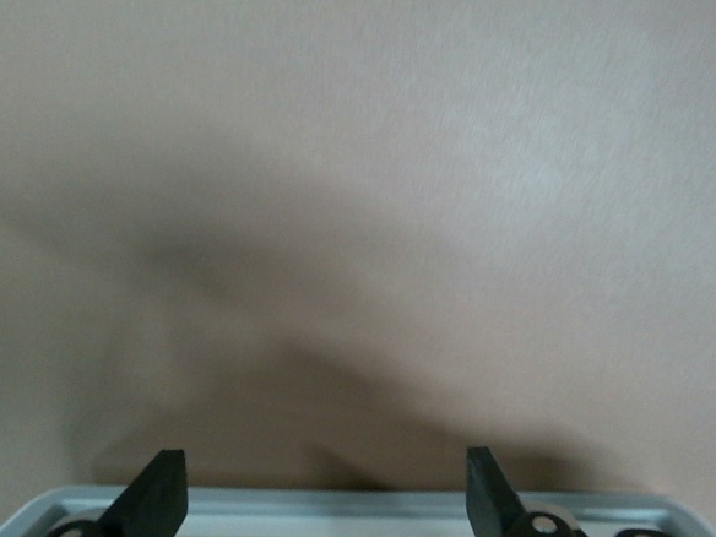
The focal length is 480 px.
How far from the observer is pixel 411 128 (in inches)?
7.04

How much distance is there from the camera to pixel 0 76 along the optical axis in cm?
18.3

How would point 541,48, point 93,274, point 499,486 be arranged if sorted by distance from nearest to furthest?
point 499,486 → point 541,48 → point 93,274

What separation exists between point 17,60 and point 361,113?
0.132 m

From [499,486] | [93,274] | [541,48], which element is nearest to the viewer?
[499,486]

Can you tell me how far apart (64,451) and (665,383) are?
266 millimetres

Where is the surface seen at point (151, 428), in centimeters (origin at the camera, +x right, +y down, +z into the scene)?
(-9.3, 7.2, 21.1)

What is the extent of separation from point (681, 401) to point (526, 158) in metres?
0.121

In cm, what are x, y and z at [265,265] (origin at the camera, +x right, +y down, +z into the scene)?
(-3.7, -0.1, 19.3)

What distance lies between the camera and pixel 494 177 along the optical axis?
18.1 cm

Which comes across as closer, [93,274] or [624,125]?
[624,125]

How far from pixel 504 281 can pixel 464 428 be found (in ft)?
0.218

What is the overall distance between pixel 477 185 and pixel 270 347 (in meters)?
0.106

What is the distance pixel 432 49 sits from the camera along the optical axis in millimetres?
173

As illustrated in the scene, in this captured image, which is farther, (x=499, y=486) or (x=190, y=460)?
(x=190, y=460)

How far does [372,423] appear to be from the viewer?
8.03 inches

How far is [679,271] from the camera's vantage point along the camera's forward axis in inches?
7.24

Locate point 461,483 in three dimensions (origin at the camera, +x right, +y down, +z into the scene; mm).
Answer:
(46, 96, 208)

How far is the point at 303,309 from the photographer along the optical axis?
195mm

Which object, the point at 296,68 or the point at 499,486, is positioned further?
the point at 296,68

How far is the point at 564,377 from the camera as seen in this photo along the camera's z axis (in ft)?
0.640

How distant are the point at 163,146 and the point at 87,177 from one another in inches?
1.35

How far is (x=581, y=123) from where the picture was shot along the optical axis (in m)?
0.175
